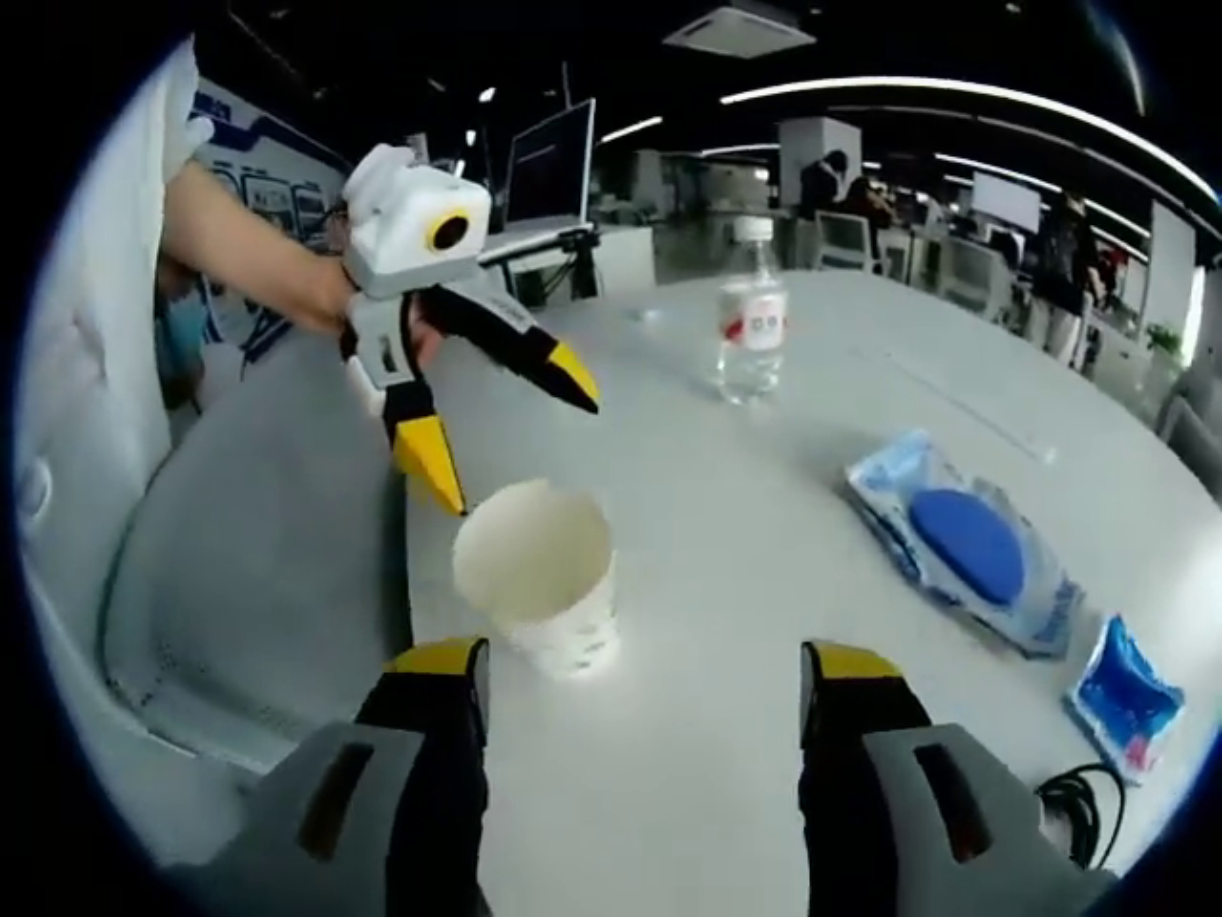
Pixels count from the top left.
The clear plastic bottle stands 6.5 in high.
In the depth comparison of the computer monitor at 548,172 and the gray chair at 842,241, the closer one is the computer monitor.
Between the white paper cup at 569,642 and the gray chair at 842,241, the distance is 127.7 in.
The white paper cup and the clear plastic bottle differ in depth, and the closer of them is the white paper cup.
